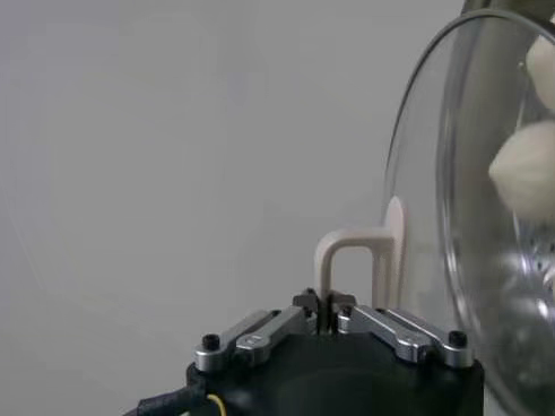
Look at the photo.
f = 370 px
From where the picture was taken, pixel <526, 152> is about 0.258 m away.
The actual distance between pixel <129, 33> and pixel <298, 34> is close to 0.266 m.
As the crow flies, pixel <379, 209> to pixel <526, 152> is 0.275 m.
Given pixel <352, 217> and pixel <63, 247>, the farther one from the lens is pixel <63, 247>.
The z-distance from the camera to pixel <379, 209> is 0.527 m.
